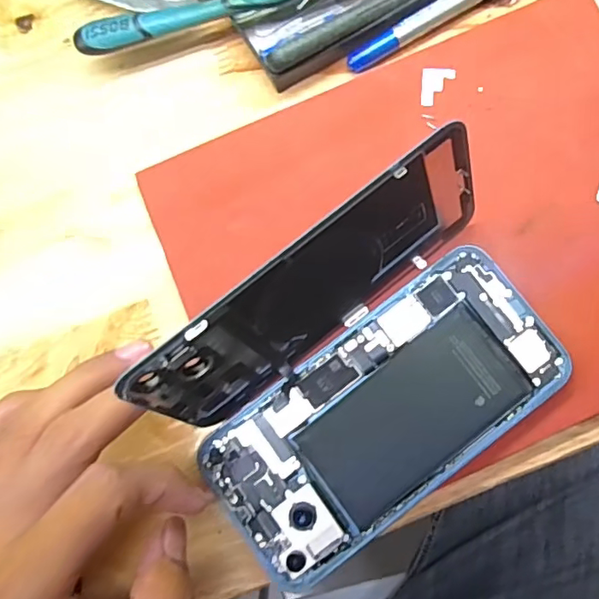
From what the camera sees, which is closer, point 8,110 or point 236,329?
point 236,329

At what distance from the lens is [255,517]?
0.794 ft

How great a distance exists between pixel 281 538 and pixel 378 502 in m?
0.045

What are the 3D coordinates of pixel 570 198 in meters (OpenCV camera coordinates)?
(0.130, -0.048, 0.245)

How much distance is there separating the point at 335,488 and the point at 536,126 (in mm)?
197

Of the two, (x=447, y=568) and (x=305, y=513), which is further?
(x=447, y=568)

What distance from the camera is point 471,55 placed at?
26.2 centimetres

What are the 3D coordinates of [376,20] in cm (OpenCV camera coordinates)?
(4.0, -13.9, 26.6)

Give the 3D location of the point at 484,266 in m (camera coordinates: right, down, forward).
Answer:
(0.086, -0.015, 0.242)

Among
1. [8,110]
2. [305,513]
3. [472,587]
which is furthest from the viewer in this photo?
[472,587]

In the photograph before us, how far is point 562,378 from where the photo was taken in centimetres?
22.9

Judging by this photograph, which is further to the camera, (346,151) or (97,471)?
(346,151)

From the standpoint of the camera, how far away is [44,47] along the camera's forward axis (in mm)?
307

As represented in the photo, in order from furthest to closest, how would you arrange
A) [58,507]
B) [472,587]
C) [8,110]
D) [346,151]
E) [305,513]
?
[472,587] → [8,110] → [346,151] → [305,513] → [58,507]

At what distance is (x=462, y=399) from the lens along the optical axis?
0.236m

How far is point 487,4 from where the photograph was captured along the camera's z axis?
0.273 m

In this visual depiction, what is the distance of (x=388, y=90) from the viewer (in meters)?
0.268

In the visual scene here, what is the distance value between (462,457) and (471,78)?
18.3 centimetres

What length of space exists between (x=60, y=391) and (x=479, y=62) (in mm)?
240

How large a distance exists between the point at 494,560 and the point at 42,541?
325 millimetres

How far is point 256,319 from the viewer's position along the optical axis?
0.694ft

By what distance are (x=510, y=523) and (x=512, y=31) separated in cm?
33.3

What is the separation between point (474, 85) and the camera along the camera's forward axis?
10.26 inches
